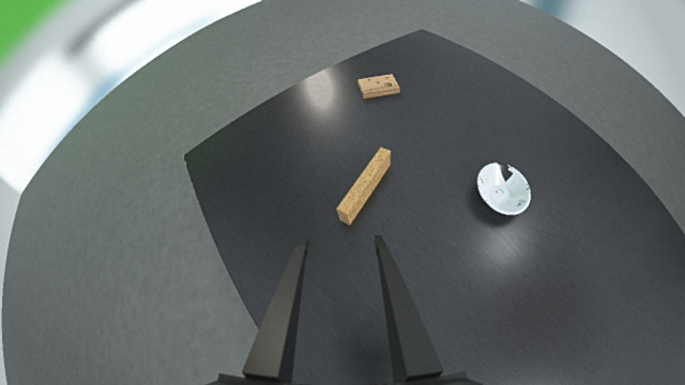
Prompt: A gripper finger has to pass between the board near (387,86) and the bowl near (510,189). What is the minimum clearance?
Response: 23 cm.

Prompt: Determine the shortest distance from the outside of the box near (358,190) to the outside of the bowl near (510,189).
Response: 13 cm.

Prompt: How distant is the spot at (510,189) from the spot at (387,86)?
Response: 31 cm.

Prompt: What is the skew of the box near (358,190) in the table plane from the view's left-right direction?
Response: 57 deg.

